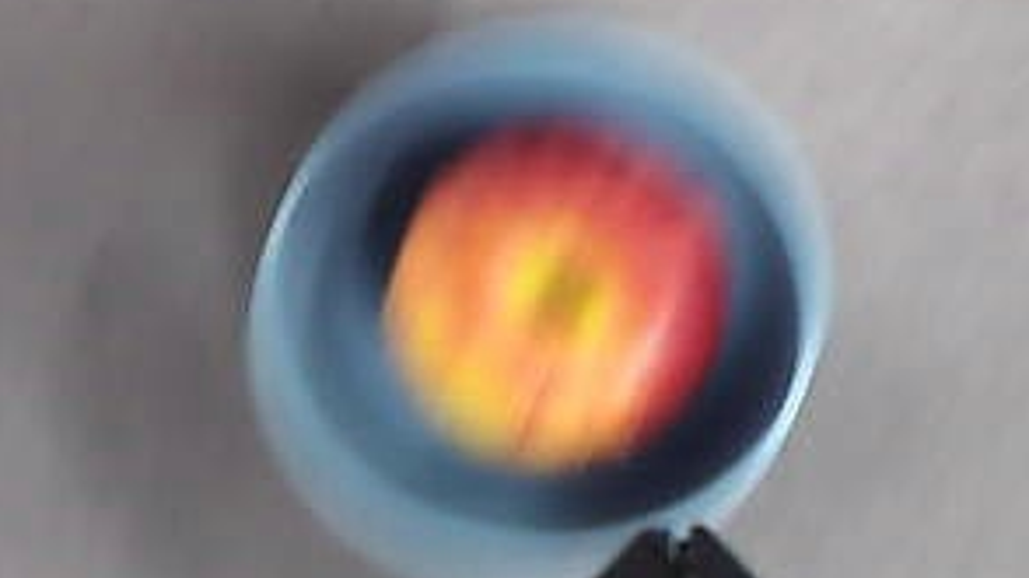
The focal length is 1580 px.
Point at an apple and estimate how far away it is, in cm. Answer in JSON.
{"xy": [558, 274], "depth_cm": 33.6}
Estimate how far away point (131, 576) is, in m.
0.383
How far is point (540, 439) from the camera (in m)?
0.341
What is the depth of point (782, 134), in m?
0.409
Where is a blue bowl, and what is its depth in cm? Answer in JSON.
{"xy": [449, 520], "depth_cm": 34.4}
